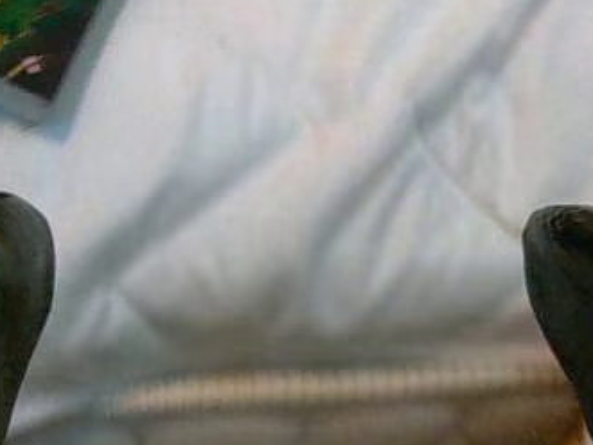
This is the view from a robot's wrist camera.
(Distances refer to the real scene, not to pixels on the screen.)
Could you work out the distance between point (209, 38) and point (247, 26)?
0.014 m

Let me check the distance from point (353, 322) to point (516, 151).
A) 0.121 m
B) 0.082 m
B

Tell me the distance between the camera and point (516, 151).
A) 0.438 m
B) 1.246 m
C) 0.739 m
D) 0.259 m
D

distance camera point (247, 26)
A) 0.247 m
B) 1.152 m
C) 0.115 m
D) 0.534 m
A

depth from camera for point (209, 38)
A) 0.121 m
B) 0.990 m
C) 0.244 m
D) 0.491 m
C

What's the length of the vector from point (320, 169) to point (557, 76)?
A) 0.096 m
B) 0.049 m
A

